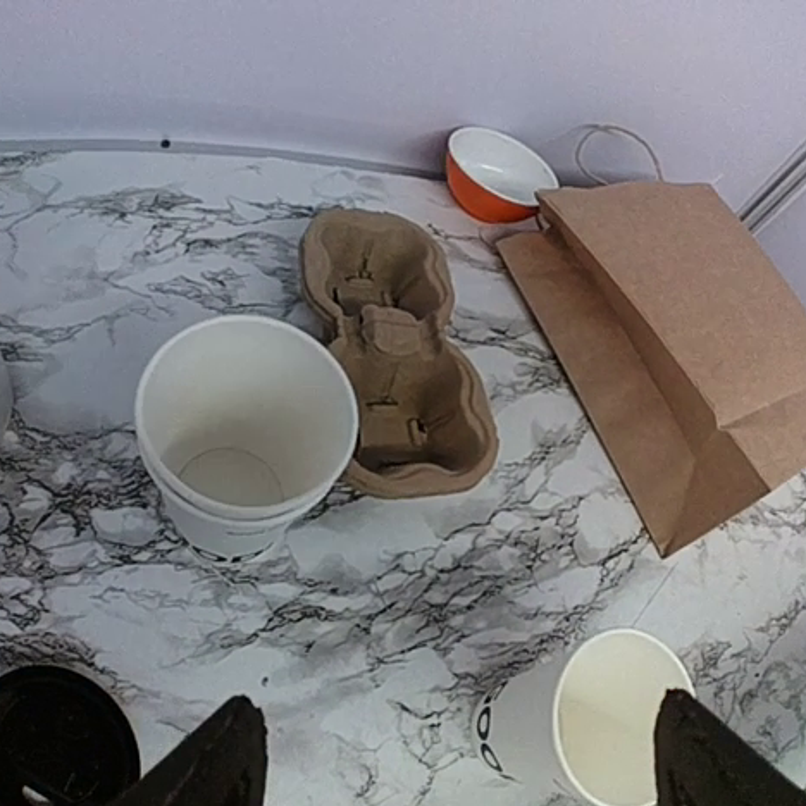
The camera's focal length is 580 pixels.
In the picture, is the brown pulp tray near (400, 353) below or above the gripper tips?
Above

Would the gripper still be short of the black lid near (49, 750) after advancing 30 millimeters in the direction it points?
Yes

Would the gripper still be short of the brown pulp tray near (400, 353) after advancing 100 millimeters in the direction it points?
Yes

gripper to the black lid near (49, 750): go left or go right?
left

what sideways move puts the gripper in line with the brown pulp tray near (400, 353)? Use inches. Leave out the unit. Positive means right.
-1.3

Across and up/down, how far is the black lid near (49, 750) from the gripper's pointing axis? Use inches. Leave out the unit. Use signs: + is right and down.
(-7.8, 5.7)

